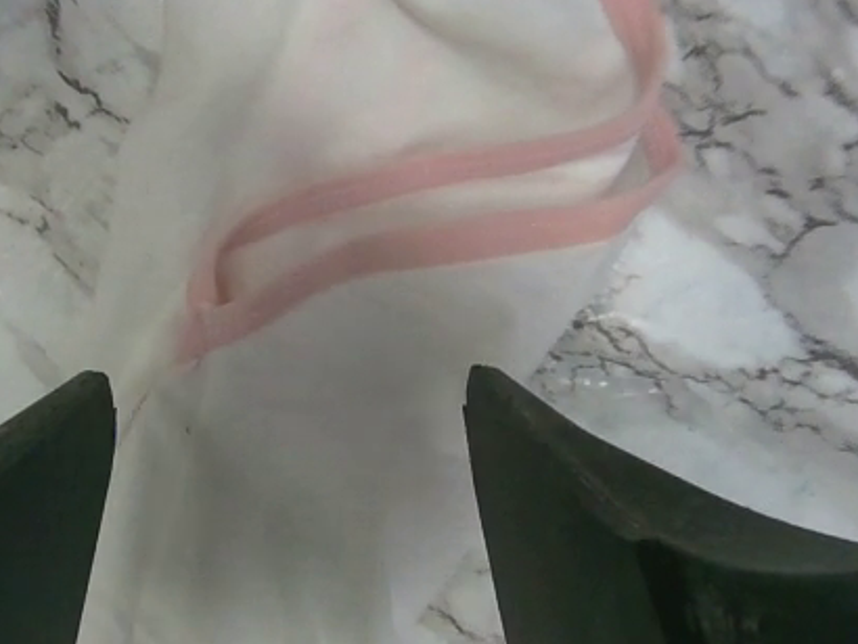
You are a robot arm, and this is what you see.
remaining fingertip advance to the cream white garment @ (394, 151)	5 centimeters
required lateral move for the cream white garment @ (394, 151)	Right
